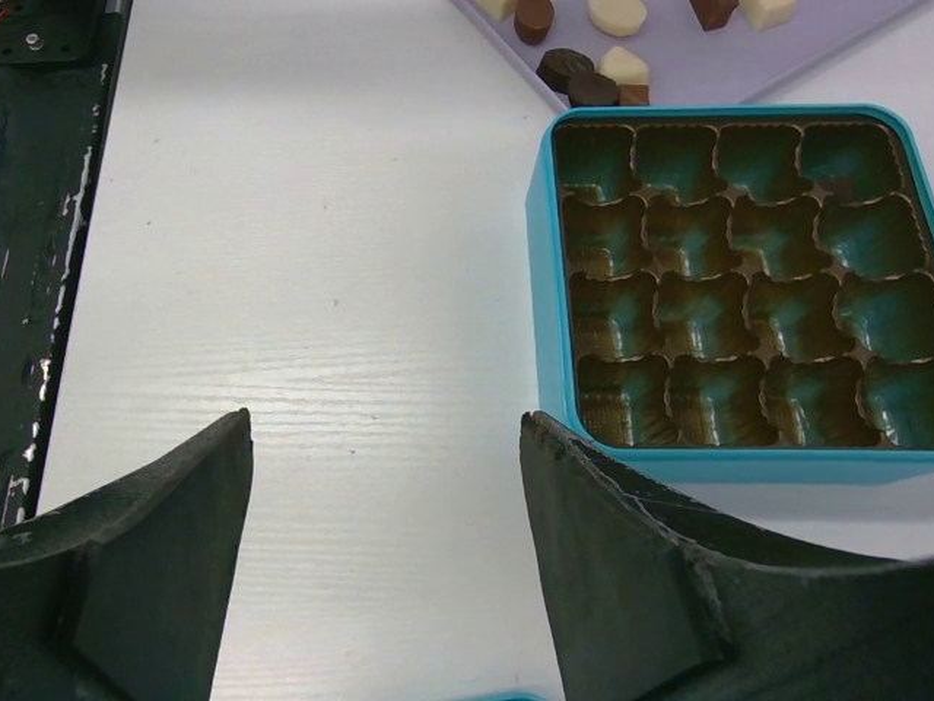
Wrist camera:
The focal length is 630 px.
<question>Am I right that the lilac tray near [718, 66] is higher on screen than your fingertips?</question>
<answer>yes</answer>
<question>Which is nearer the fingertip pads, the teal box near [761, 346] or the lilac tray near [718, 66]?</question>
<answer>teal box</answer>
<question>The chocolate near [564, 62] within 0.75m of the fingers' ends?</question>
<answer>yes</answer>
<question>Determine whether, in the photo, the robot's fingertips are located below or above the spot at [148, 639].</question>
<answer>above</answer>
